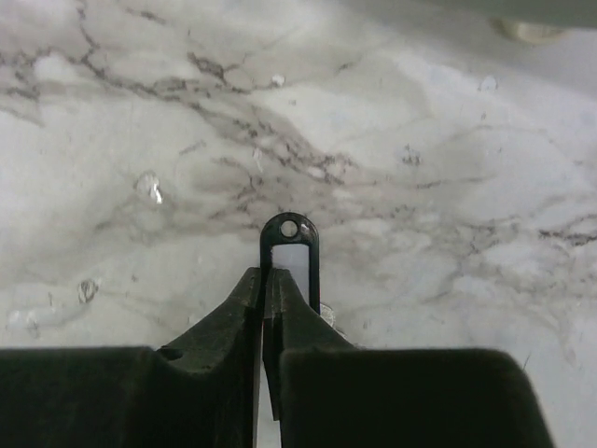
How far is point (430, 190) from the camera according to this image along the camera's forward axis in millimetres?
157

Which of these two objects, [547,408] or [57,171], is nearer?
[57,171]

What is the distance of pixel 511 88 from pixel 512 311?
3.48 inches

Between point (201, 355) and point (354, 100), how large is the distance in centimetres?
11.1

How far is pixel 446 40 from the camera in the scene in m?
0.151

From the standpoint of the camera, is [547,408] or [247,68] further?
[547,408]

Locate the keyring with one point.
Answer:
[289,245]

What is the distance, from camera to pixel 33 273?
14.3cm

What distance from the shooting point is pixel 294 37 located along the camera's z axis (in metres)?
0.144

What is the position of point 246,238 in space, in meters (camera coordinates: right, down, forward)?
(-0.019, 0.005, 0.151)

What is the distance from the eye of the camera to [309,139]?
0.149 metres

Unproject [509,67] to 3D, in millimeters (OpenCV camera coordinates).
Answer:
(80, -59, 154)

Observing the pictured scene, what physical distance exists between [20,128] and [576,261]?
21.8 centimetres

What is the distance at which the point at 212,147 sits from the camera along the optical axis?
0.478ft

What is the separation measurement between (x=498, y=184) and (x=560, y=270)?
0.149 ft

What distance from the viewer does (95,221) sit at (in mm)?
144

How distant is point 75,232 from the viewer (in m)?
0.144

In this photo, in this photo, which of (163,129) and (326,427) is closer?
(326,427)
